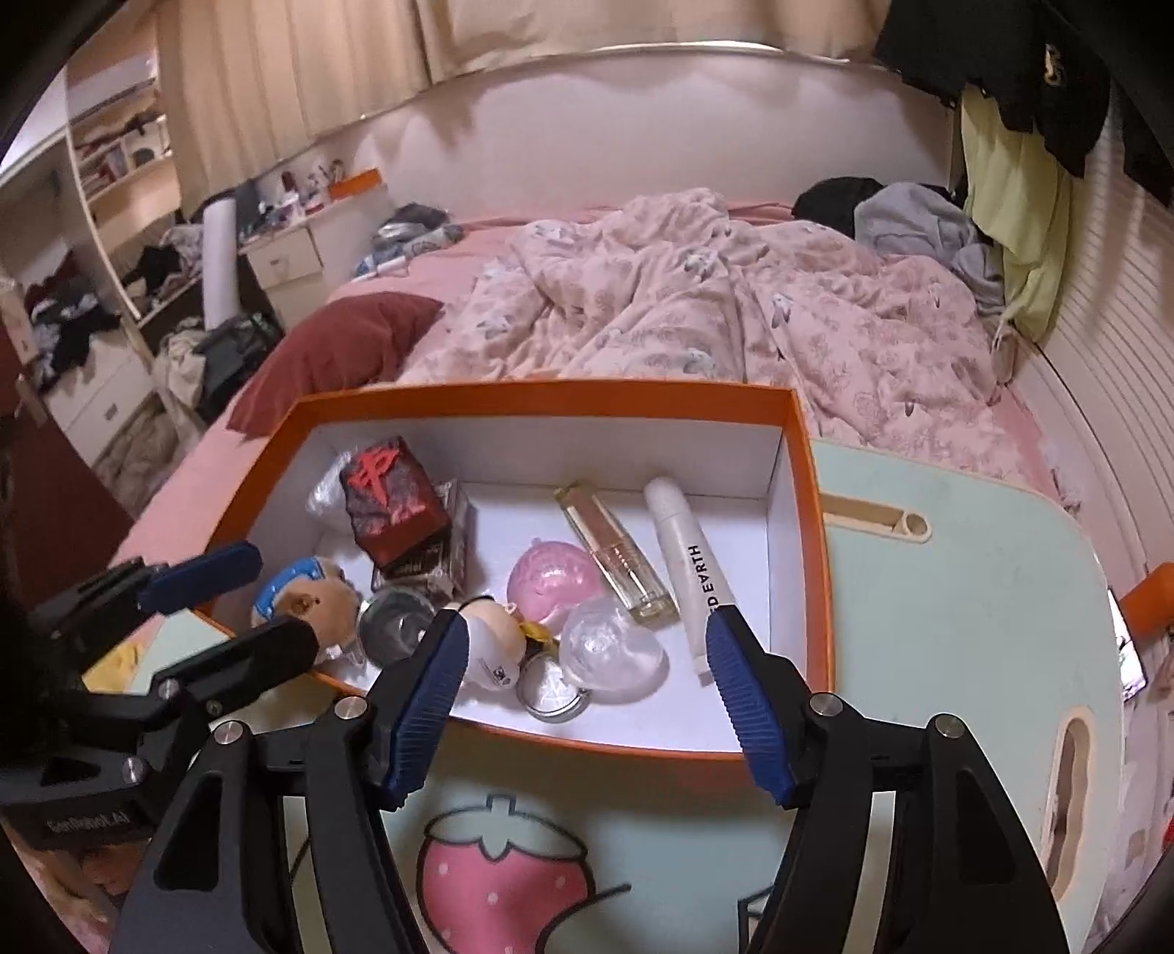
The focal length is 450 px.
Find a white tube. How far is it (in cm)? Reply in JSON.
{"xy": [687, 558], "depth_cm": 17.4}
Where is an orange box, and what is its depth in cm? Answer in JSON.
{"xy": [544, 393], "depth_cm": 17.0}
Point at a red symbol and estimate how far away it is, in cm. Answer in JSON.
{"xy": [393, 500], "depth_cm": 17.5}
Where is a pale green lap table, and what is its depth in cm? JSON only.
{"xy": [954, 588], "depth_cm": 15.9}
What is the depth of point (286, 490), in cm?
19.5
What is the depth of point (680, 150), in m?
0.988
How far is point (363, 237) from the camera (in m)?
1.229
